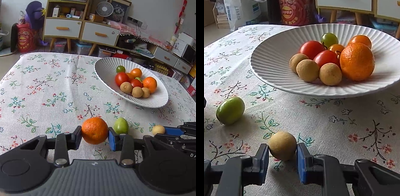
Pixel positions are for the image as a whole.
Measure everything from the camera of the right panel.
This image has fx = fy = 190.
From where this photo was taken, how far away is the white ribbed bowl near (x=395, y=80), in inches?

6.1 inches or so.

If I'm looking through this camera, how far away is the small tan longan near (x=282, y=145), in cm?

Estimated at 13.4 centimeters.

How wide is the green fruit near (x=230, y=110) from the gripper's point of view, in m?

Roughly 0.034 meters.

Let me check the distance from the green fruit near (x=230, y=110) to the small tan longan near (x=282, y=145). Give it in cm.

My estimate is 9.1 centimeters.

